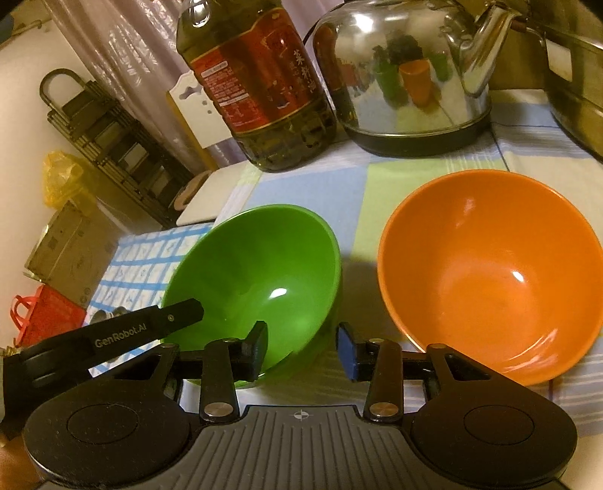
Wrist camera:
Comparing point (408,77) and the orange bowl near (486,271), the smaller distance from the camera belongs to the orange bowl near (486,271).
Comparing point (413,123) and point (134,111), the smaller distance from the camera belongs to point (413,123).
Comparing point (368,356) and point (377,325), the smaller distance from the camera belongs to point (368,356).
